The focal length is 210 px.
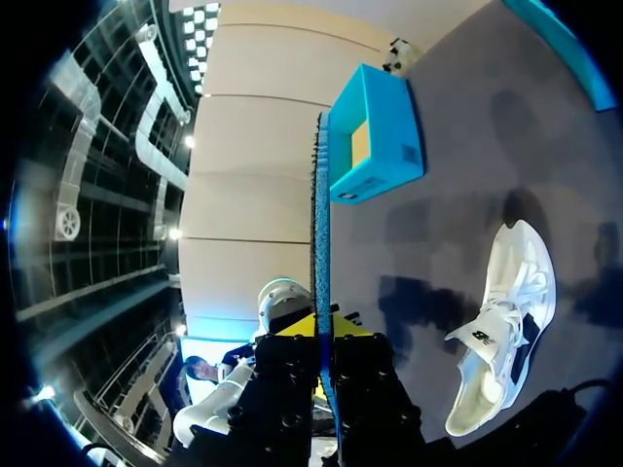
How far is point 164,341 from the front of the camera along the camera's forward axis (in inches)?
154.91

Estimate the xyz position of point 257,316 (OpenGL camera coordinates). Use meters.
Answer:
(-0.678, -0.775, -1.866)

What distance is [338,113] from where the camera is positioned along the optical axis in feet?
1.96

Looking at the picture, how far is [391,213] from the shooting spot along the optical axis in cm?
51.4

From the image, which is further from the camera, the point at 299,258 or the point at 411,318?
the point at 299,258

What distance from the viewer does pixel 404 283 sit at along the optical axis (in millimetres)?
452

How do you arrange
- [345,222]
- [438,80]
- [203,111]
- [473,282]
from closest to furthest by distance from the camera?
[473,282]
[438,80]
[345,222]
[203,111]

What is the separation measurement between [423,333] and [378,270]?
0.769 ft

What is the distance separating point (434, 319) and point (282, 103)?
212.0 centimetres

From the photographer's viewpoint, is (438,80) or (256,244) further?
(256,244)

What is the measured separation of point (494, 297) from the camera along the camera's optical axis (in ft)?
0.55

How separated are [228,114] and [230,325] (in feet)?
6.95

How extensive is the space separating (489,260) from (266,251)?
1791mm

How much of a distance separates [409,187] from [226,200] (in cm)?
172.5

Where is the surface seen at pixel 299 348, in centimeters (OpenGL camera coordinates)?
(-1.0, -4.2, -7.0)

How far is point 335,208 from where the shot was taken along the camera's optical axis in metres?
0.92

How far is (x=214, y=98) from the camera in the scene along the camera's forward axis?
146.6 cm

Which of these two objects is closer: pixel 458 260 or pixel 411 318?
pixel 458 260

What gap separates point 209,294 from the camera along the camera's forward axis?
1708 mm

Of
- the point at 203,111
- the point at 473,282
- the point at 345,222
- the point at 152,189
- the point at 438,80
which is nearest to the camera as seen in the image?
the point at 473,282

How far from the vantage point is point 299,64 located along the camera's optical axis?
4.692 ft

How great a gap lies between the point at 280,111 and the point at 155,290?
4943 millimetres

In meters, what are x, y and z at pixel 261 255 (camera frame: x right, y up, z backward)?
(-0.592, -0.150, -1.829)
